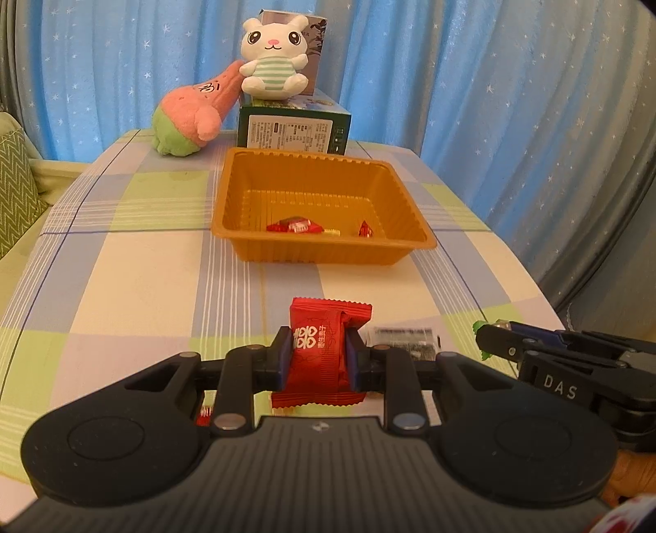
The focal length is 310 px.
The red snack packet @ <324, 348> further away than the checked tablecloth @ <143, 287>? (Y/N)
N

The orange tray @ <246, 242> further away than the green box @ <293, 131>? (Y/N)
N

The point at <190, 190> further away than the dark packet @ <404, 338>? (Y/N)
Y

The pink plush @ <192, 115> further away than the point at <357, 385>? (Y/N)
Y

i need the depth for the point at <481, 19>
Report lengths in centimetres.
56.6 centimetres

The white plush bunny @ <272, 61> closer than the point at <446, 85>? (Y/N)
Y

